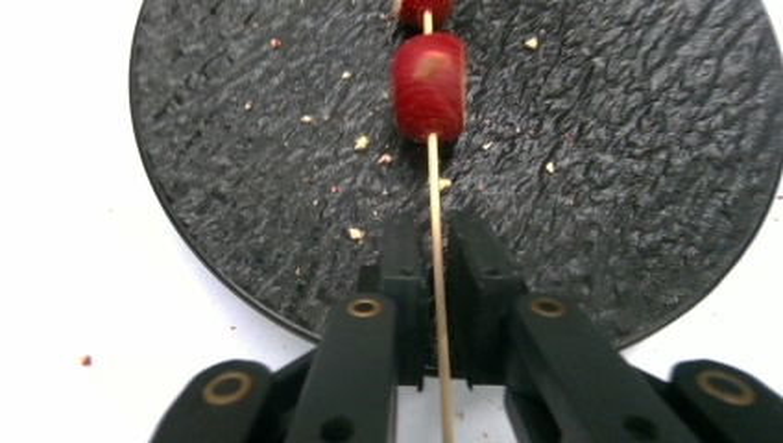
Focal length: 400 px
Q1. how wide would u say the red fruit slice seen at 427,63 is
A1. 1.8 cm

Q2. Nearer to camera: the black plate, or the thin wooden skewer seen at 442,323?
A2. the thin wooden skewer

